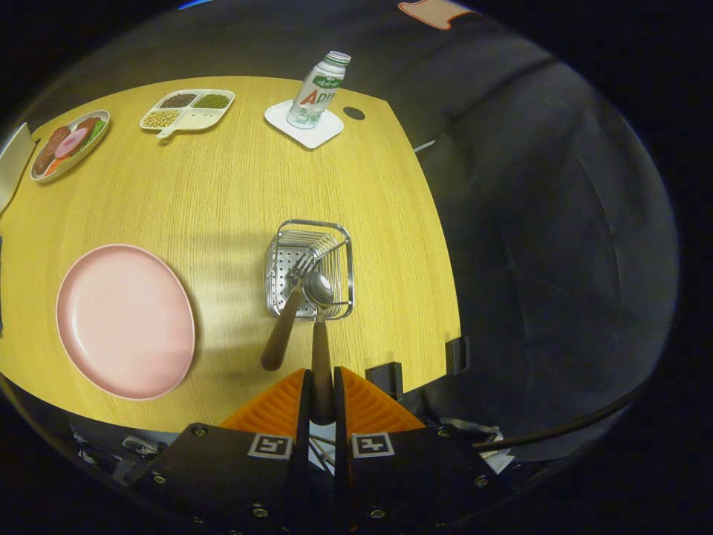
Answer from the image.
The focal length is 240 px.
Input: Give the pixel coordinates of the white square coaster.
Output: [321, 132]
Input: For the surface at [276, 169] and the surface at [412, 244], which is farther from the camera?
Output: The surface at [412, 244].
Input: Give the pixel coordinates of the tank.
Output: Not in view.
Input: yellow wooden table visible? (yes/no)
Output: Yes.
